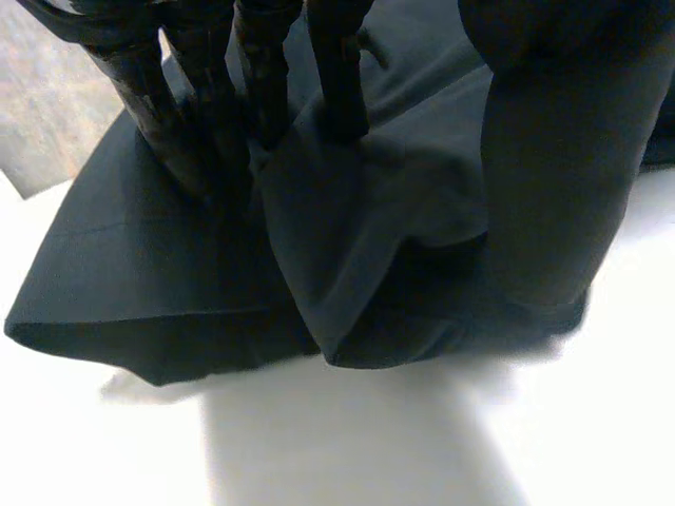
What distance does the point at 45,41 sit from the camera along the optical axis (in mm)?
576

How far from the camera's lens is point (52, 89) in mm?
603

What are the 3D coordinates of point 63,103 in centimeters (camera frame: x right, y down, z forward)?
(-41.2, -22.9, 61.5)

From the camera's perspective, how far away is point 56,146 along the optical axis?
0.637 m

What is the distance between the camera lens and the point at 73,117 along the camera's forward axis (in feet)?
2.053

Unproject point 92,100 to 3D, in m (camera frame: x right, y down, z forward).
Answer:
(-0.373, -0.237, 0.622)

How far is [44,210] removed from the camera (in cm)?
54.7

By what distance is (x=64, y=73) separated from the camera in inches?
23.55

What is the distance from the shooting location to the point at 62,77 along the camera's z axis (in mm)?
600

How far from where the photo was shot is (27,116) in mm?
610

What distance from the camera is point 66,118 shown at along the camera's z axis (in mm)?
625
